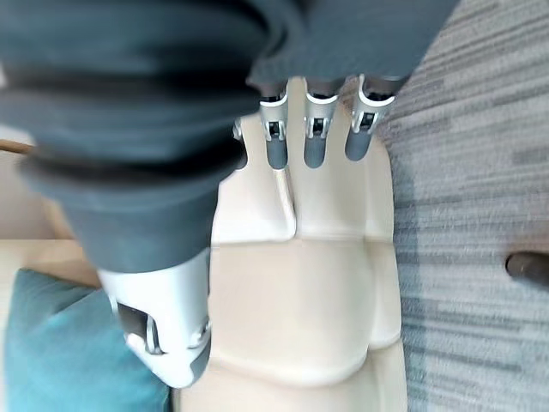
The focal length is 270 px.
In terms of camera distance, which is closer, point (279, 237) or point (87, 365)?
point (279, 237)

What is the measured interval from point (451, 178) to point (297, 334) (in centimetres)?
47.8

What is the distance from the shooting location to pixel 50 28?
3.5cm

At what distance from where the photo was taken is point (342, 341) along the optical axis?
1.175 feet

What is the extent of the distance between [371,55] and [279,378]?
38.0 centimetres

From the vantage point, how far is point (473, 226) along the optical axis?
1.795ft

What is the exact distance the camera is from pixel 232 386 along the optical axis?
15.48 inches

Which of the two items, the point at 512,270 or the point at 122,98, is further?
the point at 512,270

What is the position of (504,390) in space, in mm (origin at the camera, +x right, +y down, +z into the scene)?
(450, 319, 499)

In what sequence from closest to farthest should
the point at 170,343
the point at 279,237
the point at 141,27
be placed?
the point at 141,27 < the point at 170,343 < the point at 279,237

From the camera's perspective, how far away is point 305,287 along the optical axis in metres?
0.353

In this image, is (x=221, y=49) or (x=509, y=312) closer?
(x=221, y=49)

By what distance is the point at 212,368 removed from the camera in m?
0.418

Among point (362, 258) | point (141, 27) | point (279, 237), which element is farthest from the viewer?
point (362, 258)

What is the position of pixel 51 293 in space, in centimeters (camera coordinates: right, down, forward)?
(-39.5, 13.7, 50.1)

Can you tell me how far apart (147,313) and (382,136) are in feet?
2.333

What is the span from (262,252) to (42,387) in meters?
0.412

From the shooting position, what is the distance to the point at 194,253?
61mm

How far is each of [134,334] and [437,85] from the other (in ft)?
2.430

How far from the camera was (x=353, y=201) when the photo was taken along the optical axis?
1.367ft

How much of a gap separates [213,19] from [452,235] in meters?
0.664

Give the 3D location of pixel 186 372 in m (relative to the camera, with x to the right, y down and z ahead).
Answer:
(-0.022, 0.043, 0.076)

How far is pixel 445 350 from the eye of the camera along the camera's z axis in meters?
0.562
